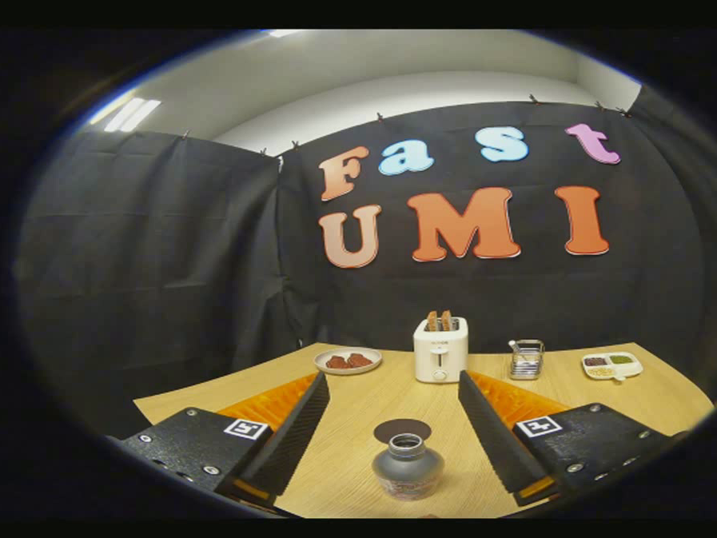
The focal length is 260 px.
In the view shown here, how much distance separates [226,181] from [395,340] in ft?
3.375

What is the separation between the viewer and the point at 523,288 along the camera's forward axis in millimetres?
713

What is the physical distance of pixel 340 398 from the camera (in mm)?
532

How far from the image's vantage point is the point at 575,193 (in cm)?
59.5

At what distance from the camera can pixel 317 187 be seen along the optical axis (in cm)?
107.4

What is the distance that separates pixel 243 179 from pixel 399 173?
0.678 metres

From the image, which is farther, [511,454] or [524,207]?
[524,207]

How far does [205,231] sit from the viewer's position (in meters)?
0.893

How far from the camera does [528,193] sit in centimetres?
68.0

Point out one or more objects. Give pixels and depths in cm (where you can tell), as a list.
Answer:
- shallow pale round plate (347,360): 74.8 cm
- small squat grey bottle (408,467): 17.6 cm
- white two-slot toaster (440,349): 54.7 cm
- white divided dish (611,365)
- light wooden table (635,402)
- flat dark round coaster (402,428): 38.1 cm

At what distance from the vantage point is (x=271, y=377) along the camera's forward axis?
2.189 feet

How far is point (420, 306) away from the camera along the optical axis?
889mm

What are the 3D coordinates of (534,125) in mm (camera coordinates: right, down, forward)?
(592, -602, 628)

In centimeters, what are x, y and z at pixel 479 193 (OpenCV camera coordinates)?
(38.8, -29.0, 75.9)

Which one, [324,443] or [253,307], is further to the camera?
[253,307]

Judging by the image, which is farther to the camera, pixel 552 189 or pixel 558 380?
pixel 552 189

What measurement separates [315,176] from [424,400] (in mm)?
1046

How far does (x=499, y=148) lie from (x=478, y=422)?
36.94 inches
